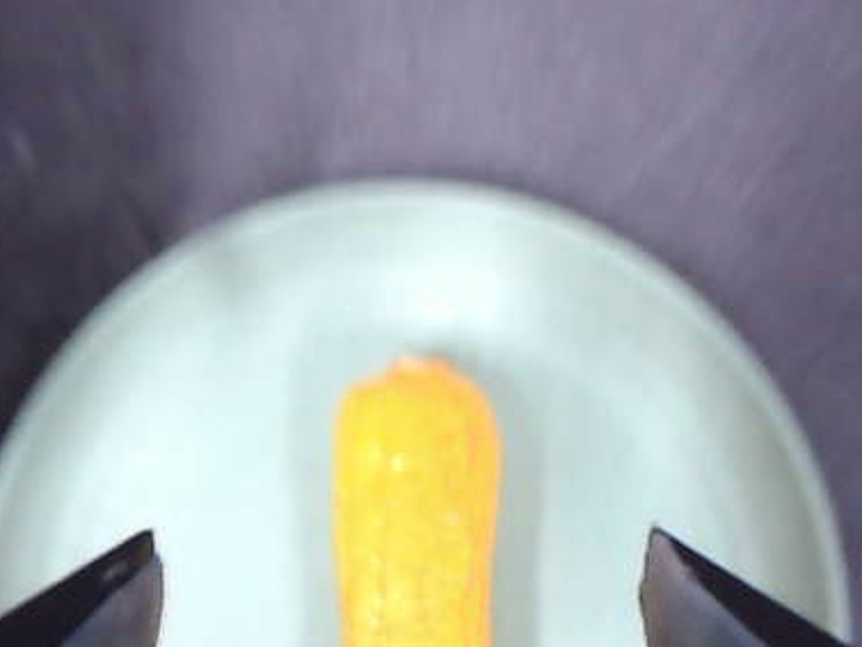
Question: does the gripper's pointing line pass within 2 centimetres of the corn seen at (417, 590)
Answer: nope

Question: The gripper needs to line up with the plate seen at (687, 385); what side-to-side move does that take? Measure in centimeters. Reply in plain English.
Answer: The arm's lateral step to align the jaws with the plate seen at (687, 385) is 7.0 centimetres to the right.

Question: Distance from the jaw tips to the plate seen at (687, 385) along the approach axis? Measure in centimeters. Reply in plain English.
Answer: Depth-wise, along the approach, the plate seen at (687, 385) lies in front of the fingers by 11.9 centimetres.

Question: Ignoring left-right and up-down, how far ahead of the fingers along the approach axis is the corn seen at (417, 590)? Measure in centimeters. Reply in plain English.
Answer: The gripper's remaining advance to be level with the corn seen at (417, 590) is 7.4 centimetres.

